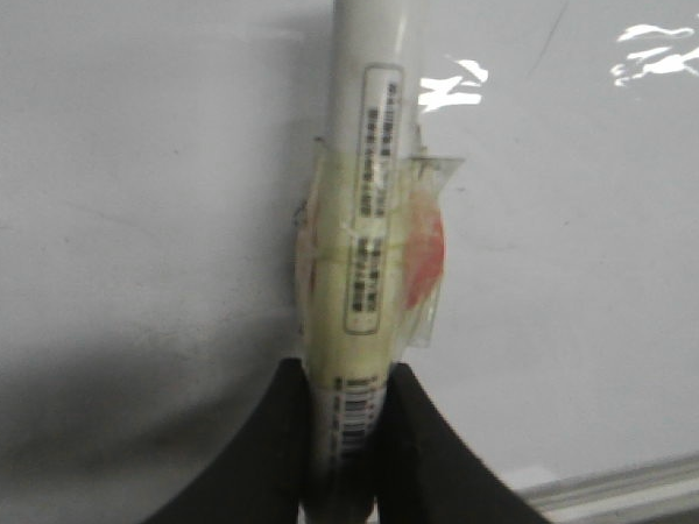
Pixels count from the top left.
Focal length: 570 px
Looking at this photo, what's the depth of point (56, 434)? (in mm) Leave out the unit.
144
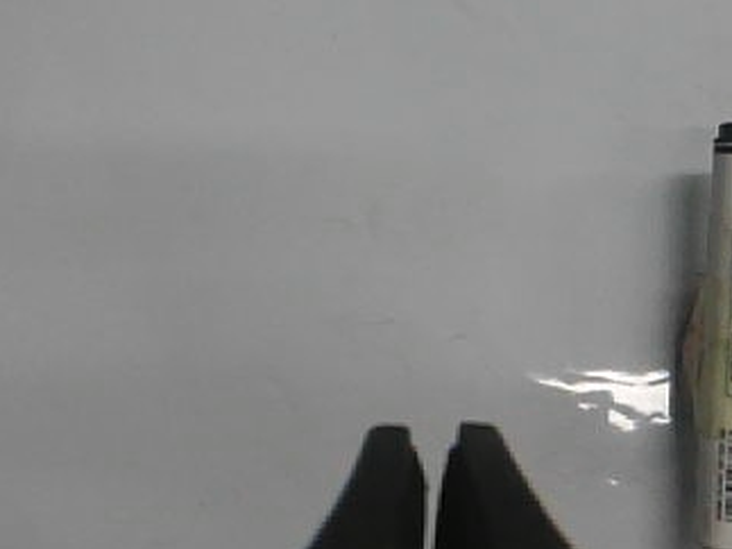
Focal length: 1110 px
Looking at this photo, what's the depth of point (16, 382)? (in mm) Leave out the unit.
327
